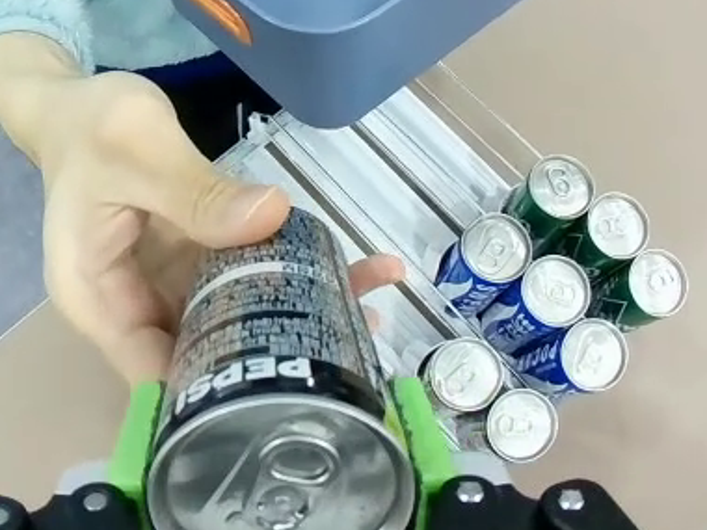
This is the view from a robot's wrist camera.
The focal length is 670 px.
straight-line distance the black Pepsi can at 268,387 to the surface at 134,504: 33 mm
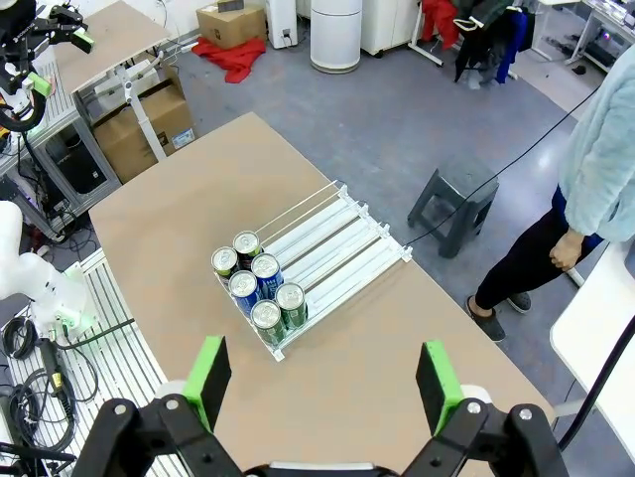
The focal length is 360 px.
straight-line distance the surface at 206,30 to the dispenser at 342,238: 2964 mm
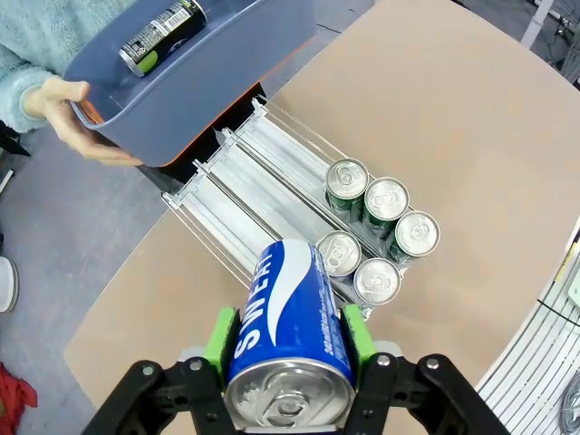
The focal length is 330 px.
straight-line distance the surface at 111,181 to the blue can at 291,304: 1891 mm
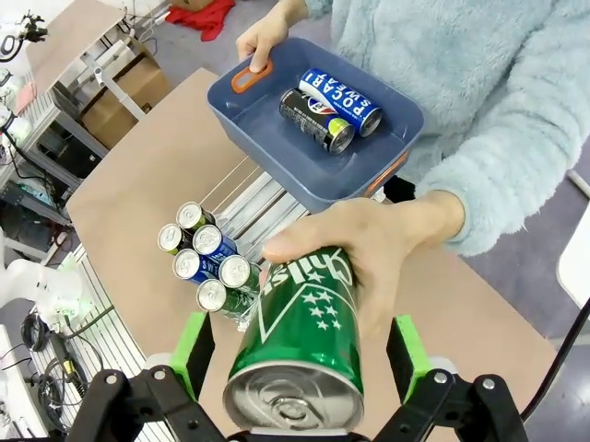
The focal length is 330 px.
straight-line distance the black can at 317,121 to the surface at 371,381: 443 mm
